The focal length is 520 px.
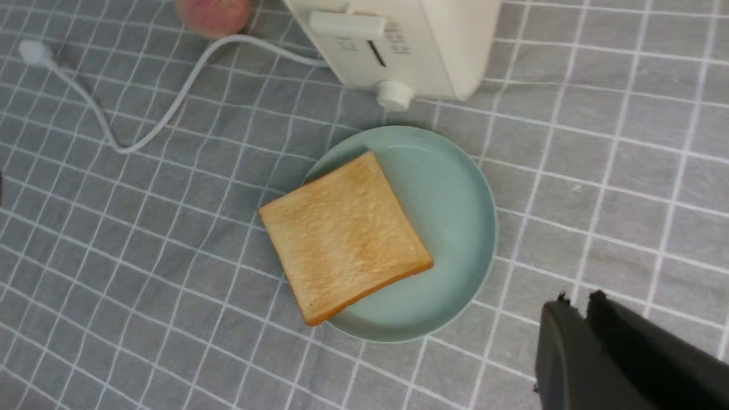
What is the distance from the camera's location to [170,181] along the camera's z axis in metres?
0.579

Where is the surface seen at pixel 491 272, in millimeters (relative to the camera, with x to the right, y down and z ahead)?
(96, 48, 428)

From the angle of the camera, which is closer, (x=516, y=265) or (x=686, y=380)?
(x=686, y=380)

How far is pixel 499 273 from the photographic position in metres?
0.426

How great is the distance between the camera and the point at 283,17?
59.0 cm

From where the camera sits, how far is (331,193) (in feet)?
1.467

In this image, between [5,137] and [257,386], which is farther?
[5,137]

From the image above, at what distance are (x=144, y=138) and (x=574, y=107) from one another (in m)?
0.471

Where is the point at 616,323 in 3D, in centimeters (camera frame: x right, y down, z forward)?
(4.5, 2.0, 9.6)

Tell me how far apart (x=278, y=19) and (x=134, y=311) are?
0.358 m

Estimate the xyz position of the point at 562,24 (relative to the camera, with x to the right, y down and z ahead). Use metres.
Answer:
(0.170, -0.172, 0.471)

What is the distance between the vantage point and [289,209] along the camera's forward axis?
45.6 cm

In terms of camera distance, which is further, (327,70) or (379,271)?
(327,70)

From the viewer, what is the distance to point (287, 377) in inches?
18.27

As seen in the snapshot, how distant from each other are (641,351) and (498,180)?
0.371 metres

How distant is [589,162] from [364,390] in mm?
268

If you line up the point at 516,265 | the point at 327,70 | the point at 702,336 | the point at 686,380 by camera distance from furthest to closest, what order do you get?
the point at 327,70, the point at 516,265, the point at 702,336, the point at 686,380

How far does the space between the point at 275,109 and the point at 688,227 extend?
0.398m

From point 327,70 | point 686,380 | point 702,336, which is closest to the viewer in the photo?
point 686,380

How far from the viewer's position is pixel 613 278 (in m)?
0.395

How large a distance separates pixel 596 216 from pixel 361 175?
193 millimetres

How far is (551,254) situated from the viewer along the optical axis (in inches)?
16.38

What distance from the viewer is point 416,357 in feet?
1.412
